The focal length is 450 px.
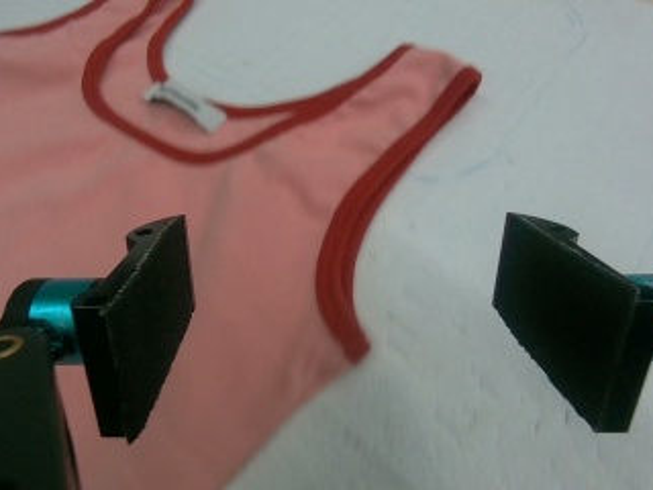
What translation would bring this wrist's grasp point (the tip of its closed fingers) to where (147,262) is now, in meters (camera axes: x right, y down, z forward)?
(-0.035, -0.003, -0.032)

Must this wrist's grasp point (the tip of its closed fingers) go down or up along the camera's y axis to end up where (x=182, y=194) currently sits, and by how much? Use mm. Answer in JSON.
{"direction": "up", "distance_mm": 30}

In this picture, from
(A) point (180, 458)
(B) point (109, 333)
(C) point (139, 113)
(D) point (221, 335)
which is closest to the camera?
(B) point (109, 333)

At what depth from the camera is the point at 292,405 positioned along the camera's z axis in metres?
0.154

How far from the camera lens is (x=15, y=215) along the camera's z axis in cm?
20.3

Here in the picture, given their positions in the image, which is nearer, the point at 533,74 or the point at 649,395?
the point at 649,395

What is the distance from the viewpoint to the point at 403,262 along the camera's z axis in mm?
185

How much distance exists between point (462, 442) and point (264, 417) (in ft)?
0.216

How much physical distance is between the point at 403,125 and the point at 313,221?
74mm

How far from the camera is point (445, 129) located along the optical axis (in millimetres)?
227

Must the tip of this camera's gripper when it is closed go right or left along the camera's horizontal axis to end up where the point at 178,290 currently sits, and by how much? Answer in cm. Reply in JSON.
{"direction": "left", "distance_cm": 3.4}

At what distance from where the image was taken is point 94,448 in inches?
5.59

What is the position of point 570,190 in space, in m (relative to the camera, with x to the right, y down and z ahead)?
(0.108, -0.024, 0.203)

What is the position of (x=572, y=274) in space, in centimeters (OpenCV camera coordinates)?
(4.5, 0.5, 8.4)

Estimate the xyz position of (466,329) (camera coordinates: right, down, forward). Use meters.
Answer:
(0.052, 0.032, 0.168)

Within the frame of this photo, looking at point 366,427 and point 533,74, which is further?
point 533,74

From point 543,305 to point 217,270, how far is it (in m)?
0.127

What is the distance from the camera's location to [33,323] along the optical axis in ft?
0.229

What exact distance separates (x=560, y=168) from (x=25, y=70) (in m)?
0.317

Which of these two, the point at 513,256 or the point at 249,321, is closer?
the point at 513,256

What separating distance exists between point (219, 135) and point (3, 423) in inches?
7.75

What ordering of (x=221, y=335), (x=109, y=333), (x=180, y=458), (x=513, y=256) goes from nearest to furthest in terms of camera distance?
1. (x=109, y=333)
2. (x=513, y=256)
3. (x=180, y=458)
4. (x=221, y=335)

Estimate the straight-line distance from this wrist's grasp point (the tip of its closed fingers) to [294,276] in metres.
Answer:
0.069

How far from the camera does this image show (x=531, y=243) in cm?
9.5

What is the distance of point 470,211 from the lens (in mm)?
199

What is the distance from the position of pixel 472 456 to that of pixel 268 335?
0.261 ft

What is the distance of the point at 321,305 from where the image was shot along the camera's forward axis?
0.172 metres
